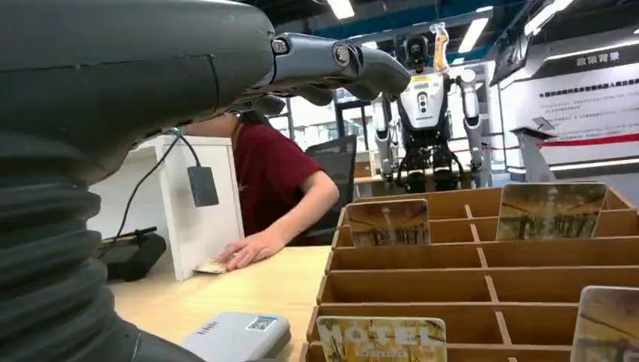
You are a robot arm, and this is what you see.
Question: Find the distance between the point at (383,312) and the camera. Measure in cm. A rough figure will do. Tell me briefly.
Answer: The z-distance from the camera to the point at (383,312) is 19 cm.

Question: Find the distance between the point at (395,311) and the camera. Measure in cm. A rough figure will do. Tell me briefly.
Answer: The z-distance from the camera to the point at (395,311) is 19 cm.

